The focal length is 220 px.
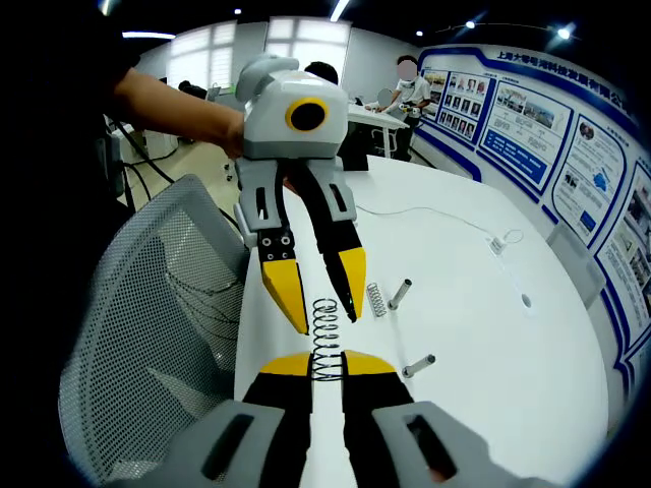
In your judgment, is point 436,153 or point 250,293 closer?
point 250,293

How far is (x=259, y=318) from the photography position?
0.852ft

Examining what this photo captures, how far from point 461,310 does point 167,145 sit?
368.2cm

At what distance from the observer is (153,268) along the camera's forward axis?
178 millimetres

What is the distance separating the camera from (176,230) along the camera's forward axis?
0.709 feet

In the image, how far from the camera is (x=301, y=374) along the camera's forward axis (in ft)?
0.261

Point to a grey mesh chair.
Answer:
[154,306]

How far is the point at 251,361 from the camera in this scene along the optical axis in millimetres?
217

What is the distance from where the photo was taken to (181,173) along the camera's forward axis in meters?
2.056

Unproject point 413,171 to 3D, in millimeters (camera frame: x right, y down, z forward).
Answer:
(321, -308, 734)

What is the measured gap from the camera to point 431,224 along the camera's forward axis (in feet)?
1.582

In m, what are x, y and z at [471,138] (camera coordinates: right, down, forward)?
(1.946, -1.550, 2.155)

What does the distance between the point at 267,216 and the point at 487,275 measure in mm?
471

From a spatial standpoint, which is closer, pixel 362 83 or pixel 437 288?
pixel 437 288

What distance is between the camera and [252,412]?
0.050 metres

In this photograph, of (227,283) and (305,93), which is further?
(227,283)

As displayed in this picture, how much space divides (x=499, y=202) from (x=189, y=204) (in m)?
1.129

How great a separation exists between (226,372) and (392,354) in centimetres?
22.9
